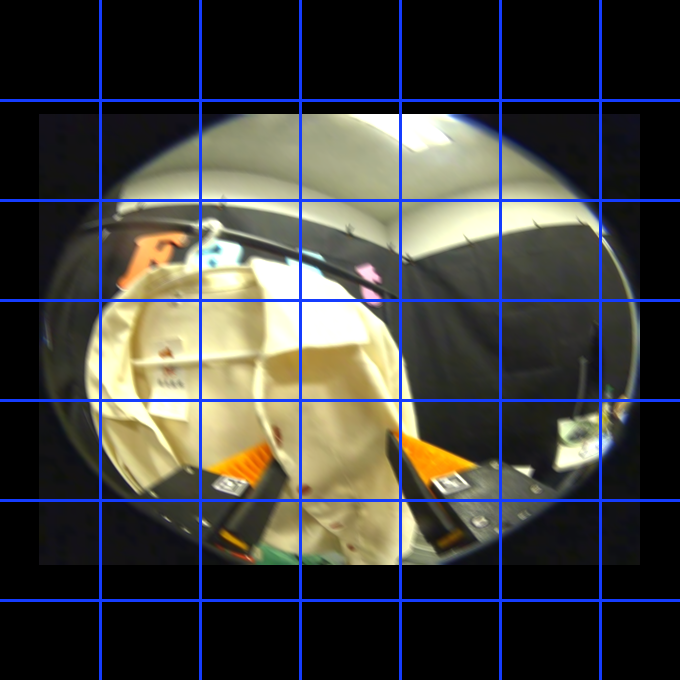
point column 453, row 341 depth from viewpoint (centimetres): 125.8
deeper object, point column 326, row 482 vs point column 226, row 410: point column 226, row 410
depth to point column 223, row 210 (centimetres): 72.1
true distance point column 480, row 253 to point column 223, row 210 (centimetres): 172.1
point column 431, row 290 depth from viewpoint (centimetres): 140.4
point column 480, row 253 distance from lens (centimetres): 110.9
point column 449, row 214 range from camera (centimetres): 154.3
